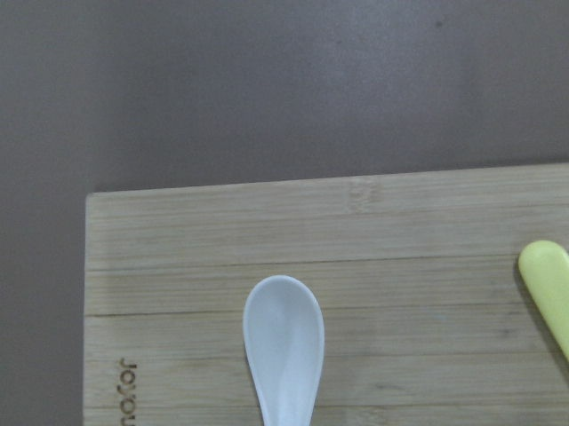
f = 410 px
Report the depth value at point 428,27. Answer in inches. Approximately 8.8 in
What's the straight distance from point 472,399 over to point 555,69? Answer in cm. Approximately 17.2 cm
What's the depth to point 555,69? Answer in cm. Approximately 21.4 cm
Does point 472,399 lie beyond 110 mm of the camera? Yes
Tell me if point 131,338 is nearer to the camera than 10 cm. No
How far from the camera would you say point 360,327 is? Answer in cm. Approximately 19.5 cm
